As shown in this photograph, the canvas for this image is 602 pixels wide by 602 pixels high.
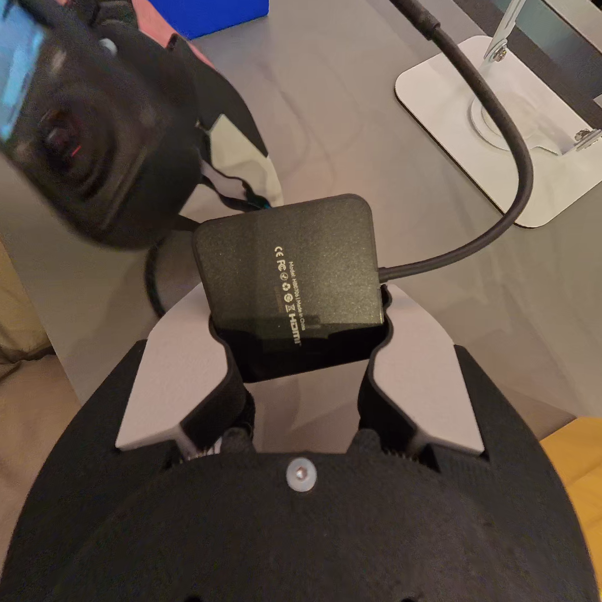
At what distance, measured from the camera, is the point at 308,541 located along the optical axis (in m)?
0.041

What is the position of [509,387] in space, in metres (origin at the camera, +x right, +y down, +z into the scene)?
(0.180, 0.074, 0.218)

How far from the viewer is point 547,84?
0.306 meters

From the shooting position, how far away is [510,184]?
0.865 ft

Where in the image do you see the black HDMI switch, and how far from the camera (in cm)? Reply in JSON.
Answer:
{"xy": [287, 260], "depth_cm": 8.6}

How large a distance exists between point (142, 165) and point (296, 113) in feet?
0.881

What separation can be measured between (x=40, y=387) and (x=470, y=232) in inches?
16.99

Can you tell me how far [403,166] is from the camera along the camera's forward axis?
0.264 metres

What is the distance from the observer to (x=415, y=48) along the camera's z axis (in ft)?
0.998

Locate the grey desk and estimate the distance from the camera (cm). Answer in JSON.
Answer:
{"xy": [325, 130], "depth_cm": 26.8}

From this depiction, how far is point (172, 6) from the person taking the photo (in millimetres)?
247

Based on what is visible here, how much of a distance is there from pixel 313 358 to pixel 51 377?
282 millimetres

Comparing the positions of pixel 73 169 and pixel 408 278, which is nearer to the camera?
pixel 73 169

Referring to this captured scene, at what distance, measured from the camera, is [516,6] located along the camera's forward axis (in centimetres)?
23.7

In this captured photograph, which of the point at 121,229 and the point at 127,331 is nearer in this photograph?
the point at 121,229

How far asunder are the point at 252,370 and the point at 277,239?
4.9 centimetres

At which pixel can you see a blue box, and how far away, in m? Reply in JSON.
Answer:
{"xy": [212, 13], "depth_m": 0.269}

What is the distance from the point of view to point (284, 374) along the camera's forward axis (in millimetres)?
97

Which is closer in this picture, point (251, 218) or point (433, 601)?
point (433, 601)

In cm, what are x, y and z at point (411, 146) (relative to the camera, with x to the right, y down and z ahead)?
(11.8, -16.5, 27.1)
